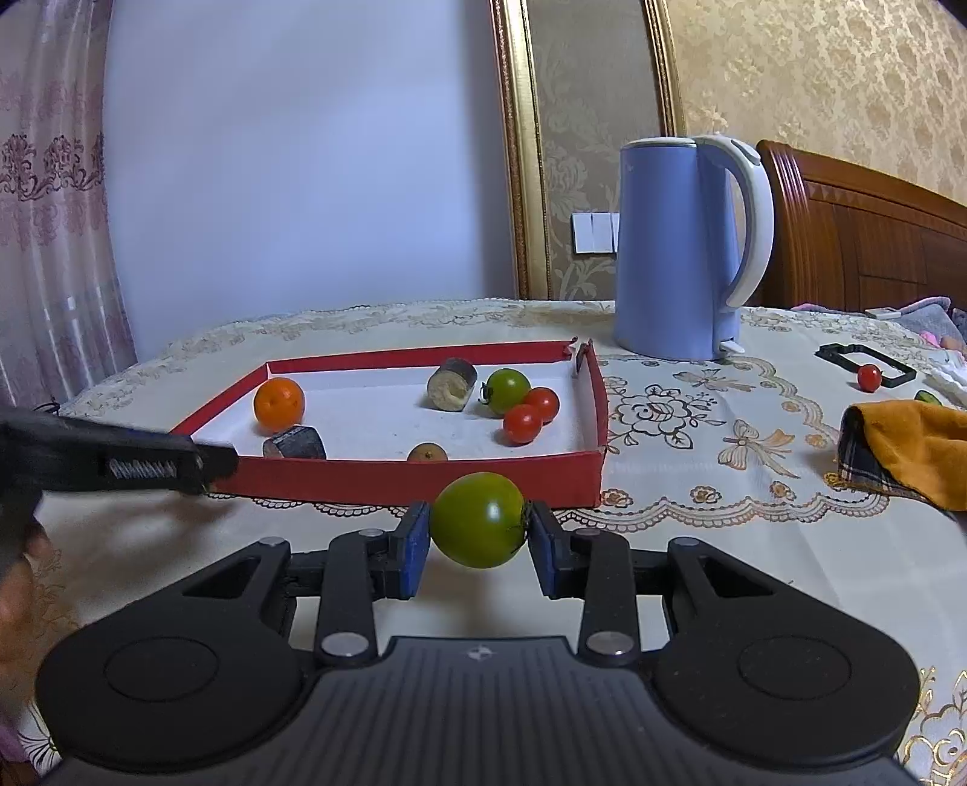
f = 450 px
If someone assumed the blue kettle was exactly as large as the red tomato at x=521, y=421, would they underestimate or overestimate the size of the blue kettle?
Underestimate
To shift the view from the blue kettle toward the orange at x=280, y=399, should the camera pan right or left?
Left
Which side, left or right, should the arm veer to avoid clipping the orange at x=280, y=399?
Right
If the photo is rotated 180 degrees, on which side of the red tomato at x=521, y=421 does the blue kettle appear, left or right?
Left
Suppose you set the red tomato at x=521, y=421 and the blue kettle one over the other. Which one could be fully concealed beneath the other, the red tomato at x=521, y=421 or the blue kettle?
The red tomato
With y measured upward from the image's bottom edge, which of the red tomato at x=521, y=421 or the blue kettle comes first when sorting by y ascending?
The red tomato
